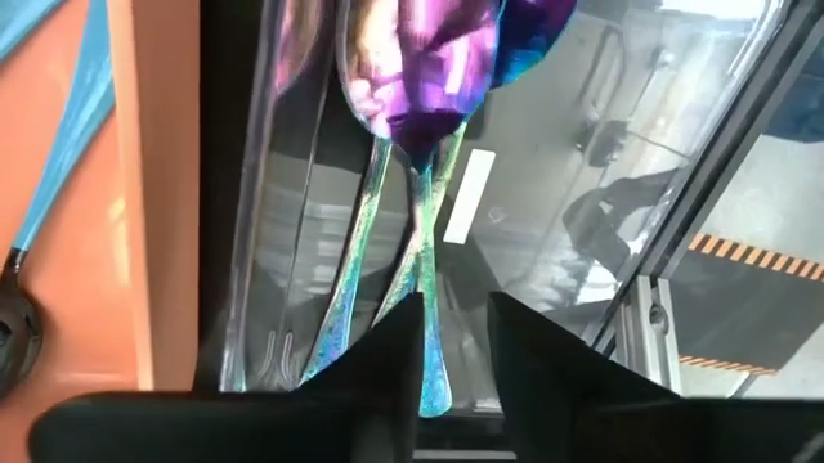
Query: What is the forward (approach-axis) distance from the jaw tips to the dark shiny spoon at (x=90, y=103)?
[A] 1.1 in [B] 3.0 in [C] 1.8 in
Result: A
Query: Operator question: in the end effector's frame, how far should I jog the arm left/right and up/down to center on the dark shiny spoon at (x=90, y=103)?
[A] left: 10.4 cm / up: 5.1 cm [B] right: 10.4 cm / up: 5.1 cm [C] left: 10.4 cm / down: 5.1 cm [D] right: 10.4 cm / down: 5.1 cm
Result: A
